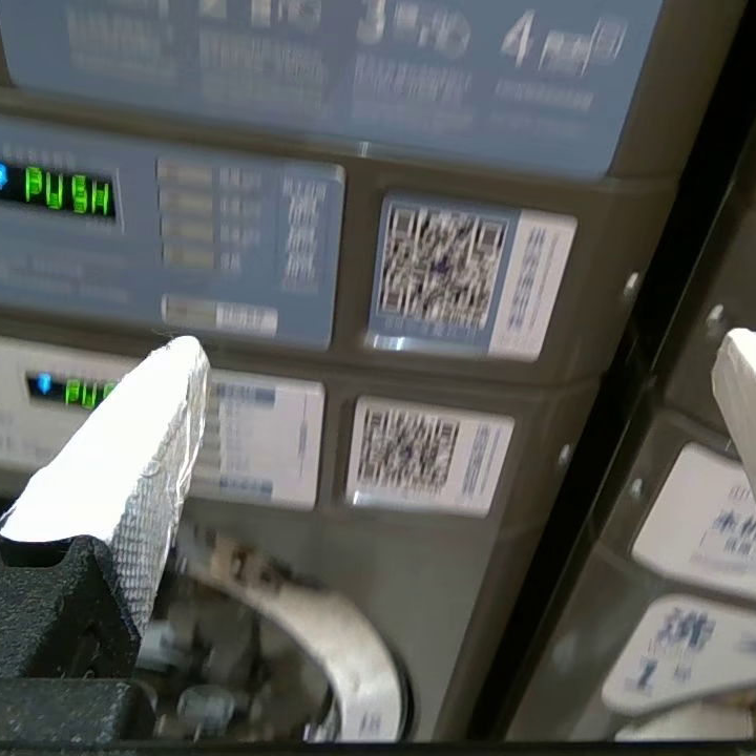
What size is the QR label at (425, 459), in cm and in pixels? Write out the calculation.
Actual span ~ 10.0 cm
Endpoints: (352, 450), (502, 469)
Apparent span = sqrt((502 - 352)**2 + (469 - 450)**2) = 151 px
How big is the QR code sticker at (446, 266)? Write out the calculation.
Actual span ~ 6.1 cm
Endpoints: (383, 257), (497, 274)
Apparent span = sqrt((497 - 383)**2 + (274 - 257)**2) = 115 px
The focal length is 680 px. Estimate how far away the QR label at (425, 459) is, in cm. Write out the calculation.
Distance = focal length * actual span / apparent span = 680 * 10.0 / 151 = 45.0 cm
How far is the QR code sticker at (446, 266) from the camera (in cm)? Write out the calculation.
Distance = focal length * actual span / apparent span = 680 * 6.1 / 115 = 36.1 cm
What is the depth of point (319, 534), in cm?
49.2
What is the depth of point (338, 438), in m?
0.436
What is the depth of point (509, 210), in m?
0.341
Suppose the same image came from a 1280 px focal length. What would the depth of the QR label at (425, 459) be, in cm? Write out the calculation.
Distance = focal length * actual span / apparent span = 1280 * 10.0 / 151 = 84.8 cm
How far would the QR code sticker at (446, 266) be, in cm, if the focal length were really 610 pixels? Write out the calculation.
Distance = focal length * actual span / apparent span = 610 * 6.1 / 115 = 32.4 cm
